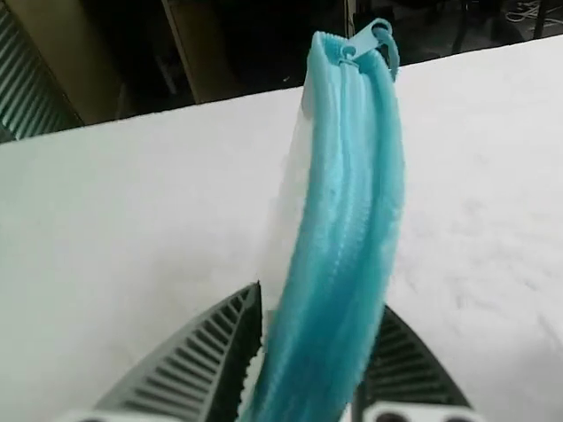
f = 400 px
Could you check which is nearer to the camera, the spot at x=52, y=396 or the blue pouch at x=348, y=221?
blue pouch at x=348, y=221
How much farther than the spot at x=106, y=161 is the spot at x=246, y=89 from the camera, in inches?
42.8
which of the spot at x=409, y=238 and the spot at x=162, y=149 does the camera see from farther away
spot at x=162, y=149
